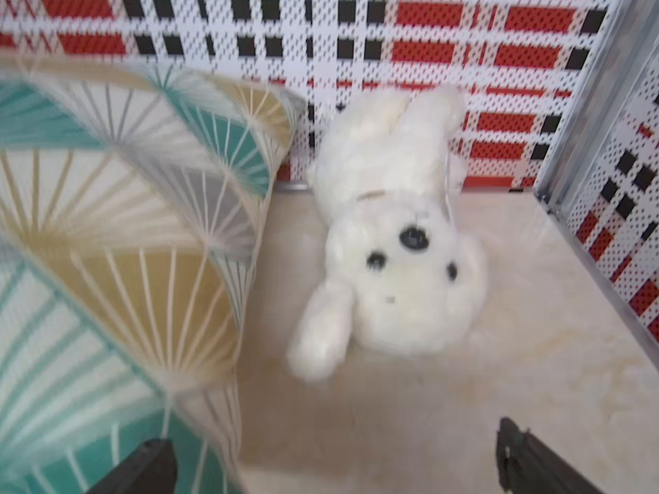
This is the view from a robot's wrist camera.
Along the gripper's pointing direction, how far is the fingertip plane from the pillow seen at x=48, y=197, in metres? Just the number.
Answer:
0.090
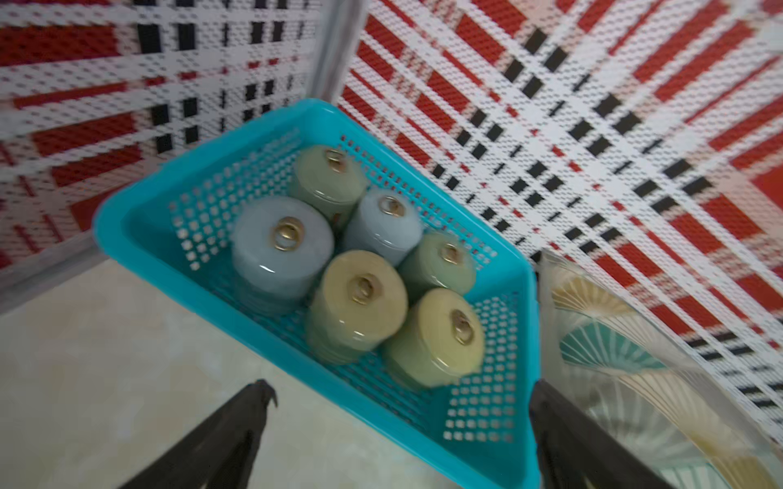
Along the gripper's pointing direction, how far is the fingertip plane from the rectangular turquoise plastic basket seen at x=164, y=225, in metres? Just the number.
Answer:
0.126
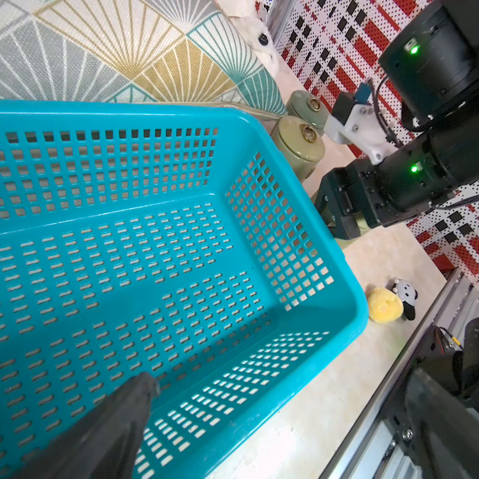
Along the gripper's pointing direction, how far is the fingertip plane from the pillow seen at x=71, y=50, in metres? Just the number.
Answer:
0.192
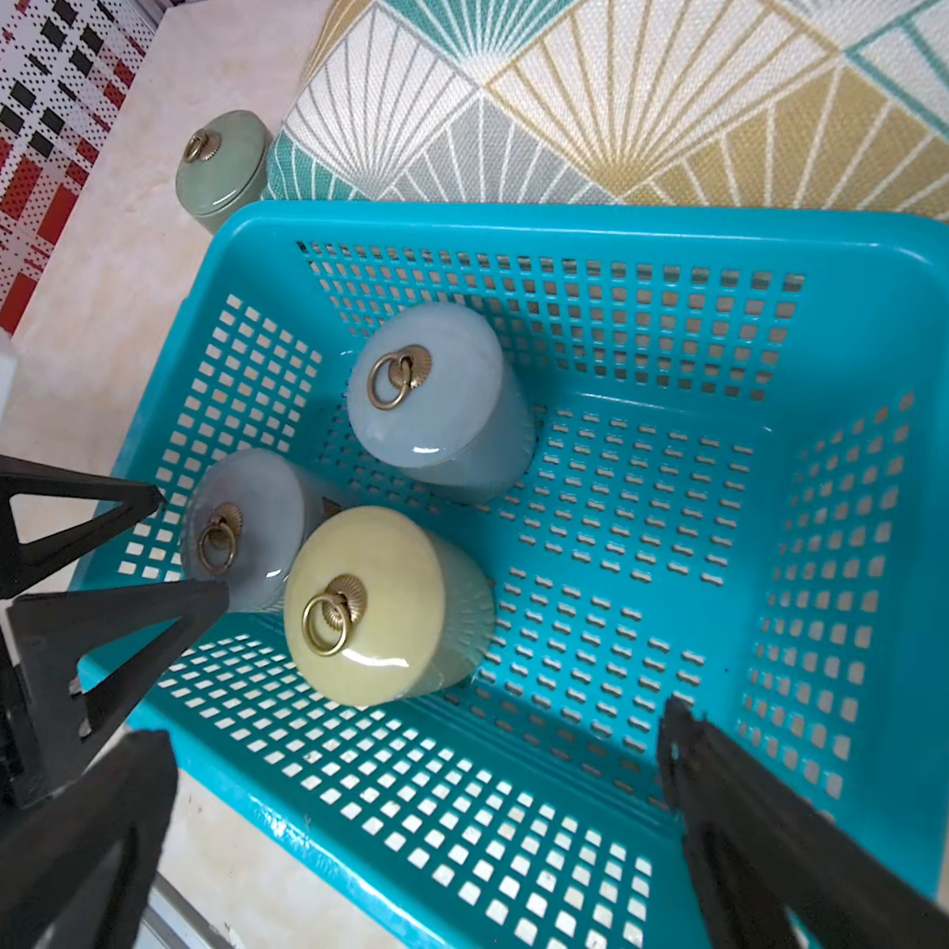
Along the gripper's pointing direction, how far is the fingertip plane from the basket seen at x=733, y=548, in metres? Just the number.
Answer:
0.155
